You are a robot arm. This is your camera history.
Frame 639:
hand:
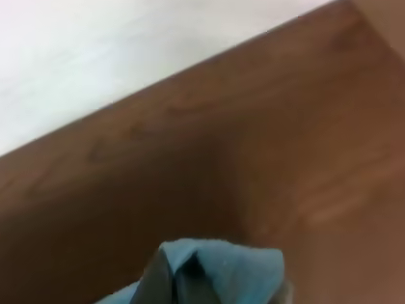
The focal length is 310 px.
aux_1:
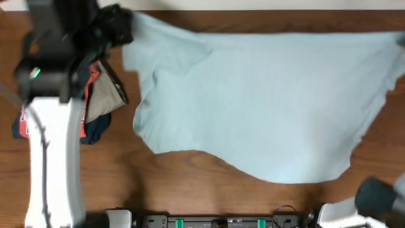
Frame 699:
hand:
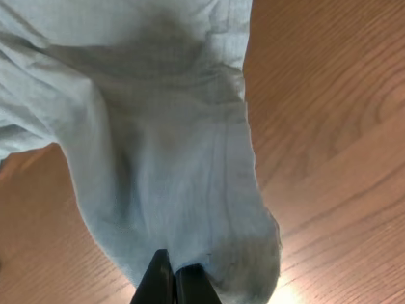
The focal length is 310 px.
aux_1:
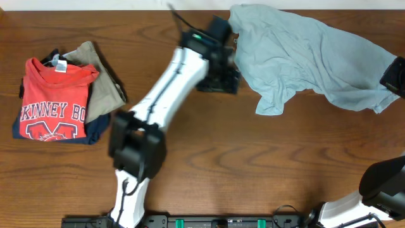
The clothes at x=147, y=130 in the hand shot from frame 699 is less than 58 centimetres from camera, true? yes
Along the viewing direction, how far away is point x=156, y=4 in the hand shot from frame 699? about 27.9 centimetres
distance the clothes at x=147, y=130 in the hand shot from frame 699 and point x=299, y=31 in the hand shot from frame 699 about 16.9 centimetres
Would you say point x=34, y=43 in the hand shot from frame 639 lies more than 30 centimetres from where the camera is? yes
